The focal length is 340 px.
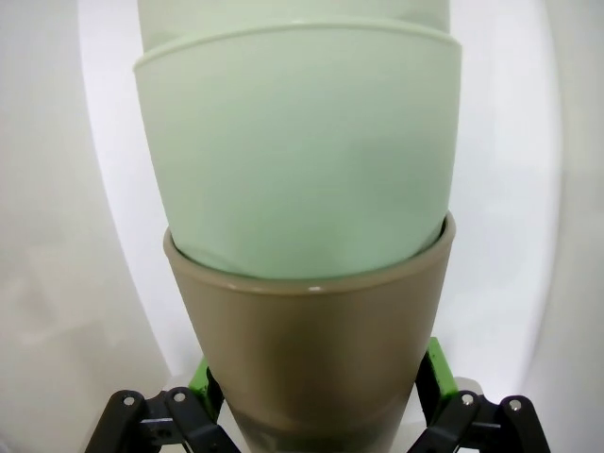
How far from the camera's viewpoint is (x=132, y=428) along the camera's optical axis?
7.7 cm

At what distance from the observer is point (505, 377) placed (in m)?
0.206

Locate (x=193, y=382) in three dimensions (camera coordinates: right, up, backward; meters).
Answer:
(-0.035, -0.046, -0.100)

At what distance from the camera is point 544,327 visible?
0.206 meters

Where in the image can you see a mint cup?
[302, 170]

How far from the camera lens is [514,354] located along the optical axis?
0.679 feet

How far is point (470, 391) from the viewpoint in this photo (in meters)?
0.092

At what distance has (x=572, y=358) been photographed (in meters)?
0.206

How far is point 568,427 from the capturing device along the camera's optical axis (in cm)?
20.1

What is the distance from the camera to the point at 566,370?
0.206m
